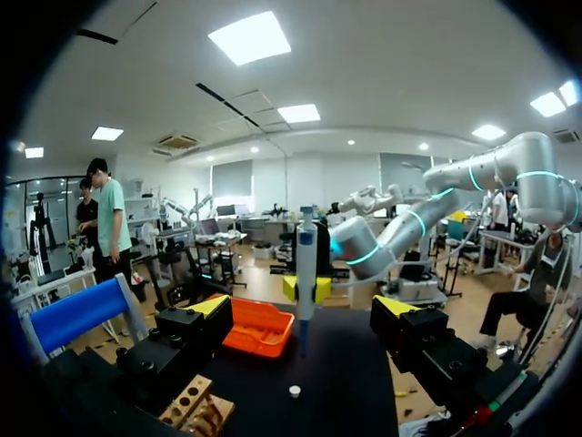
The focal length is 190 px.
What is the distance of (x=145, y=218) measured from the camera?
357.1 centimetres

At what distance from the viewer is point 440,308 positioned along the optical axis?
5.392ft

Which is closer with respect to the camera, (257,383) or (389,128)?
(257,383)

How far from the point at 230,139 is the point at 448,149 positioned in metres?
5.26

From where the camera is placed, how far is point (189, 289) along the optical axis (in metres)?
1.27

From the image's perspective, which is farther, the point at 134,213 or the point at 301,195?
the point at 301,195

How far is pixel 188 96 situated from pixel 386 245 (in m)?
2.70

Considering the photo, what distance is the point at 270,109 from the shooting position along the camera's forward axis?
2.58 m

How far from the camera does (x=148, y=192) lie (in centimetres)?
368.5

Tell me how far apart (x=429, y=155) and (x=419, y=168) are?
3559 mm

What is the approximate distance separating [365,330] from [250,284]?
7.850 ft

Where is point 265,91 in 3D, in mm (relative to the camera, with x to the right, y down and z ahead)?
(-456, -1772, 2027)

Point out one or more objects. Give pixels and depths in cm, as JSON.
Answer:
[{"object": "stopper", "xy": [295, 391], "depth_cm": 29.2}, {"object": "pipette", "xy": [307, 259], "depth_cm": 22.2}]

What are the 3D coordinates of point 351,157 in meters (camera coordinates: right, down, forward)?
(1.395, -1.901, 4.892)

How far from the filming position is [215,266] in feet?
8.57

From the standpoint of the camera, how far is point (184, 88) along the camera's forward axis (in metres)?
1.54

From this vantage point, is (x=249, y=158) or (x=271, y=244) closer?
(x=271, y=244)

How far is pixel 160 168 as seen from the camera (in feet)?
13.08
